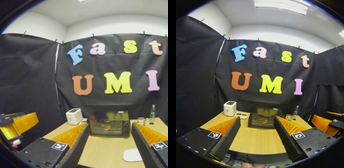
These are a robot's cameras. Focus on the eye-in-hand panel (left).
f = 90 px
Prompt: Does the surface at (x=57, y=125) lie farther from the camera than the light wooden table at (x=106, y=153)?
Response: yes

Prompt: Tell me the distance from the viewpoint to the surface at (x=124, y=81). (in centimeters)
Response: Roughly 101.5 centimeters.

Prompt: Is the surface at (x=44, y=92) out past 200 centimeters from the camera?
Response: no

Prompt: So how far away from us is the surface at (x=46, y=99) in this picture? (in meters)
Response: 1.138 meters, roughly.

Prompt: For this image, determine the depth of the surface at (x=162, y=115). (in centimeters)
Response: Approximately 73.1 centimeters.

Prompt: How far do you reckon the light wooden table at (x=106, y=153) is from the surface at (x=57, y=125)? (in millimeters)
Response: The distance is about 984 millimeters.

